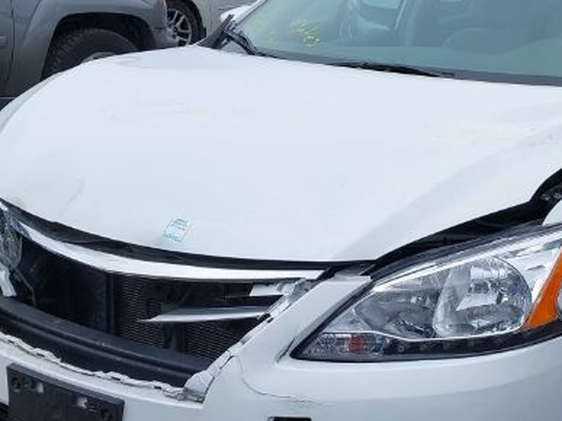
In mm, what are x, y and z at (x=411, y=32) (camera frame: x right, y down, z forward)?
(445, -605, 3238)

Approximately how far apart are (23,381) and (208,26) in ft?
26.5

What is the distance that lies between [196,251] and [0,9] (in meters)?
4.02

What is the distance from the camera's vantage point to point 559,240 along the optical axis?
6.85 feet

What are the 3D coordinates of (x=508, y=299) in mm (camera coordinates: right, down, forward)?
(494, 194, 2029)

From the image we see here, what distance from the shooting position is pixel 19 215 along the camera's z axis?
2457mm

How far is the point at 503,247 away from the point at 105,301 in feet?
2.99

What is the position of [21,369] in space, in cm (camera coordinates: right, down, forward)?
(-59, 37, 230)

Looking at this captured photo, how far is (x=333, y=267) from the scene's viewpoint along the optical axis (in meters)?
2.02

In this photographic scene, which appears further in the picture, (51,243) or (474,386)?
(51,243)

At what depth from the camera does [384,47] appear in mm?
3196

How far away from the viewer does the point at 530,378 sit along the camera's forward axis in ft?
6.52

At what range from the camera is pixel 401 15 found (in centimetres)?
337

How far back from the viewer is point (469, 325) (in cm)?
201

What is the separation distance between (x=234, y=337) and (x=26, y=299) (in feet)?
2.11

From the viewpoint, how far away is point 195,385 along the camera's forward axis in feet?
6.64

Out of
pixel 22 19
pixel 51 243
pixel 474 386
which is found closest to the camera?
pixel 474 386

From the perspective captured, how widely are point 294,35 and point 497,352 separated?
5.88 feet

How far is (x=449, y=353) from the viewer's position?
78.1 inches

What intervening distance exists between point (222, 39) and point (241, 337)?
6.07ft

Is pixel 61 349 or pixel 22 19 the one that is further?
pixel 22 19

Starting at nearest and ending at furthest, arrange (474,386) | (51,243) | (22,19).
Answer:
(474,386)
(51,243)
(22,19)
